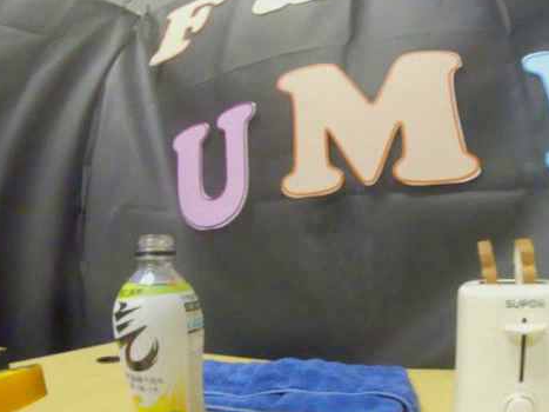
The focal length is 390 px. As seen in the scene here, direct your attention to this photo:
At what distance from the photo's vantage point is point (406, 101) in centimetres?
70.4

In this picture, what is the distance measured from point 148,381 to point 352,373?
0.329 m

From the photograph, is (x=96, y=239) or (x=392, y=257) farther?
(x=96, y=239)

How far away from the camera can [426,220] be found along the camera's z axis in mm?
657

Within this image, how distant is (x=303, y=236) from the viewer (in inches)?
30.70

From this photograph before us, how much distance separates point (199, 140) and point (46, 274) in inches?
23.14

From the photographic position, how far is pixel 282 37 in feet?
2.961

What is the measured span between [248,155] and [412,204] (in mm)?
401

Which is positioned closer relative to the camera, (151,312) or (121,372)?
(151,312)

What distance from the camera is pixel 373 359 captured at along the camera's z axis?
663mm

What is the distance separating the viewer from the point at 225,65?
992mm

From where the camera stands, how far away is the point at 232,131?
0.917 metres

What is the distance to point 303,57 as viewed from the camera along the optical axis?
2.765ft

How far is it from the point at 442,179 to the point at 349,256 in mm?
249

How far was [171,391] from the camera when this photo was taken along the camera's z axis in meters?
0.236

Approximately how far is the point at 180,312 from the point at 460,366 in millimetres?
286

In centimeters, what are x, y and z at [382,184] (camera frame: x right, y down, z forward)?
(20.7, -5.2, 71.0)

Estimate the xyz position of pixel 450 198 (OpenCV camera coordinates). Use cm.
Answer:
(32.3, -2.7, 64.3)

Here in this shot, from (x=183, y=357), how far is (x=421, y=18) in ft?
2.872

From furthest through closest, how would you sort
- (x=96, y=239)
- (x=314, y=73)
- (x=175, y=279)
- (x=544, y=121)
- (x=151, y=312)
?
(x=96, y=239) → (x=314, y=73) → (x=544, y=121) → (x=175, y=279) → (x=151, y=312)

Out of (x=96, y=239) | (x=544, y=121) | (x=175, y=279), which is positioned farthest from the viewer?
(x=96, y=239)

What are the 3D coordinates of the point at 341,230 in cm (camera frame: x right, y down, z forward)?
(13.4, 5.4, 73.9)

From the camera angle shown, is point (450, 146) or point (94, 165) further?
point (94, 165)
